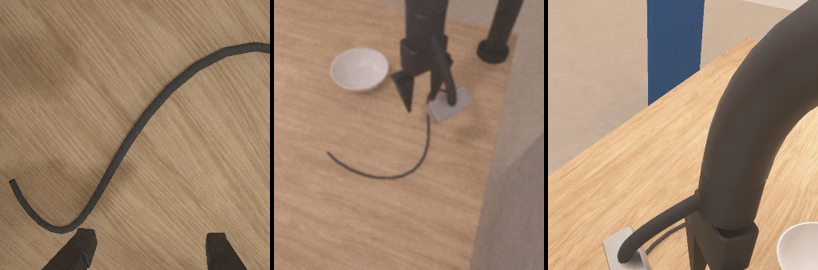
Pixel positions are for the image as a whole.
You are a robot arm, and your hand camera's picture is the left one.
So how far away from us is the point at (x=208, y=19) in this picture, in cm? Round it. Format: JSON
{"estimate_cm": 16}
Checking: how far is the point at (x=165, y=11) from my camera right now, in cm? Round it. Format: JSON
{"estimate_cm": 16}
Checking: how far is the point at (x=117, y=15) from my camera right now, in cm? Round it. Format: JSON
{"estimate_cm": 17}
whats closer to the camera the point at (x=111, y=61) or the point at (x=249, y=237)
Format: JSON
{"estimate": "point at (x=111, y=61)"}
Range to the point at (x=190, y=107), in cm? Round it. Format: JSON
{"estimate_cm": 18}
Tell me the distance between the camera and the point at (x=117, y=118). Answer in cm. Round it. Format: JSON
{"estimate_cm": 19}
